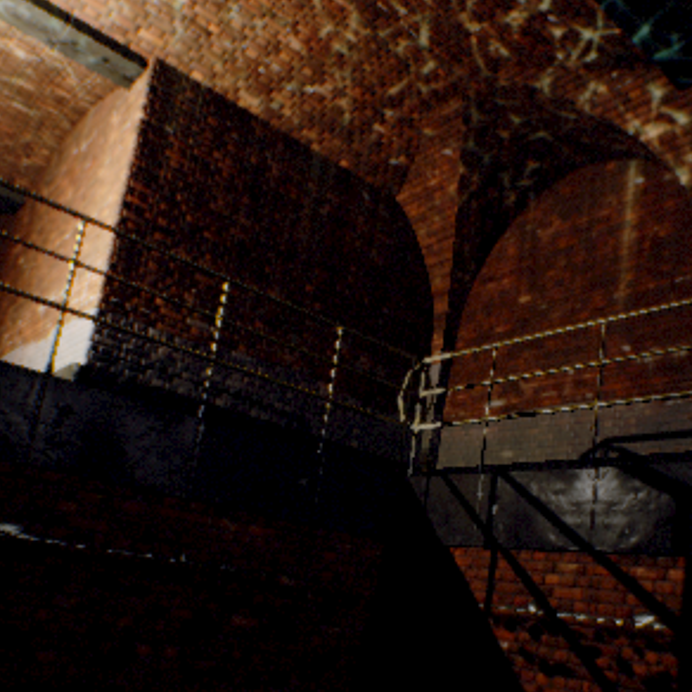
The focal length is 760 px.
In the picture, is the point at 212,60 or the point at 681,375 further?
the point at 212,60

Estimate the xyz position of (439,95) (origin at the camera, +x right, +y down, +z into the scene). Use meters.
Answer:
(1.18, -2.94, 9.67)

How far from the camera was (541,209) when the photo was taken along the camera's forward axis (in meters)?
10.8

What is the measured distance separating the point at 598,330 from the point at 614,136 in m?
2.28

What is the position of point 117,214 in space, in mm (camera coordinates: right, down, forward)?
(-2456, -1356, 8874)

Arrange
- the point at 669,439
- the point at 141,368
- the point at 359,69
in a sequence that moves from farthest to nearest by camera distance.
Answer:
1. the point at 359,69
2. the point at 141,368
3. the point at 669,439

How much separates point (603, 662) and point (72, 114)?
33.2 feet

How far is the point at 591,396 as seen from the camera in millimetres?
8985

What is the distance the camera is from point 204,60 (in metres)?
9.55

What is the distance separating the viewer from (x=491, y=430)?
33.3 ft

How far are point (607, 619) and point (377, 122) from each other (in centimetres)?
703

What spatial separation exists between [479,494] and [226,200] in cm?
503

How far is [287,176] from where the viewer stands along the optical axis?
10.4 meters

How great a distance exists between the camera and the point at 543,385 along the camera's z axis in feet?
31.7

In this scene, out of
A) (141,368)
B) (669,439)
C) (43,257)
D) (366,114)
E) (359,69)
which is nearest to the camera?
(669,439)

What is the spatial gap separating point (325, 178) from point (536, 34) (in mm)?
3464

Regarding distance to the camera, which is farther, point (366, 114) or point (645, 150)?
point (366, 114)

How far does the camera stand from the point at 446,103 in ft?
32.0

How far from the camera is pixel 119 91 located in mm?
10368

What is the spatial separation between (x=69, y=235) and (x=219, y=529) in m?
5.45

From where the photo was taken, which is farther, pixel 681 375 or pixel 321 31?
pixel 321 31

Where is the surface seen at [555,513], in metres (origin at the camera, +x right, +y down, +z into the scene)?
(1.74, 1.39, 6.01)

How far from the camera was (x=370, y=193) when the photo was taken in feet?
36.7
